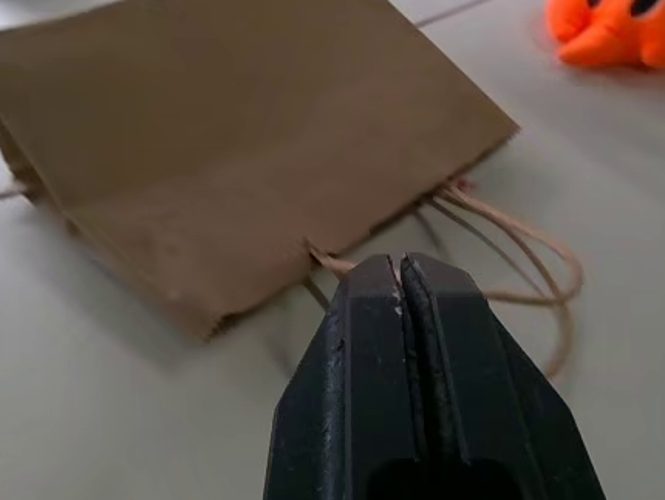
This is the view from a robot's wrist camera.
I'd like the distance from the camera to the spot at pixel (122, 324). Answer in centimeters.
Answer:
24.6cm.
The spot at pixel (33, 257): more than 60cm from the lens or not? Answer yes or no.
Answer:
No.
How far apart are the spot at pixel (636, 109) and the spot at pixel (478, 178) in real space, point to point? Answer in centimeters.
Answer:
11.3cm.
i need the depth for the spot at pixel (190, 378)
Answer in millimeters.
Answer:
230mm.
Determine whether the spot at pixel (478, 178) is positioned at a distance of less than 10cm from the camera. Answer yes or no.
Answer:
No.
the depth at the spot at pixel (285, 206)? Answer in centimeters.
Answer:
25.9cm.
